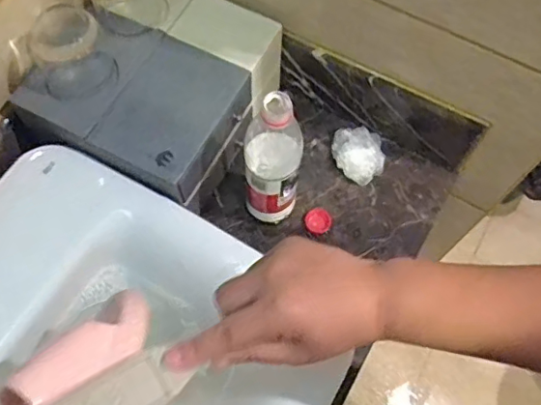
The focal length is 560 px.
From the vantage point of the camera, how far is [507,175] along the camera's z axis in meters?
0.740

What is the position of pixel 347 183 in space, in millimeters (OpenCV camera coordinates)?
(102, -26, 744)

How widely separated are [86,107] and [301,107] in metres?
0.314

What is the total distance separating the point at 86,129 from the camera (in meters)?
0.622

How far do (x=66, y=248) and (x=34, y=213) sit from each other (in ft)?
0.180

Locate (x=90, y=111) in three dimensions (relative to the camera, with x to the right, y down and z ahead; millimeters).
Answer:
(-205, -103, 633)

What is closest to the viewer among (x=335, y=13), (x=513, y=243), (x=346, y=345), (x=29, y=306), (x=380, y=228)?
(x=346, y=345)

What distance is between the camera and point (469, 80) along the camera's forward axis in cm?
62.3

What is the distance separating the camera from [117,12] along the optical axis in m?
0.685

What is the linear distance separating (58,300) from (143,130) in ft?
0.682

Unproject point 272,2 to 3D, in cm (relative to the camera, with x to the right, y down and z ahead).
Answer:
(0.3, -24.5, 68.5)

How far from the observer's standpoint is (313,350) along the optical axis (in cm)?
37.5

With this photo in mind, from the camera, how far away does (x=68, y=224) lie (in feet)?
2.035

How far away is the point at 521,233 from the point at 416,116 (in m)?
0.951

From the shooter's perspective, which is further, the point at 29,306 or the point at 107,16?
the point at 107,16

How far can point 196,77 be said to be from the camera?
0.649 meters

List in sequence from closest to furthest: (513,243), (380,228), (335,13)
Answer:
(335,13), (380,228), (513,243)

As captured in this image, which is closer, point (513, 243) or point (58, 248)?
point (58, 248)

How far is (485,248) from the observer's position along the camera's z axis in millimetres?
1523

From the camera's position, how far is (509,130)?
2.177ft

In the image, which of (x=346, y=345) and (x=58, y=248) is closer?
(x=346, y=345)

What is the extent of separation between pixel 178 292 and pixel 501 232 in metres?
1.139

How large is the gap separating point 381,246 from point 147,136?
0.321 metres
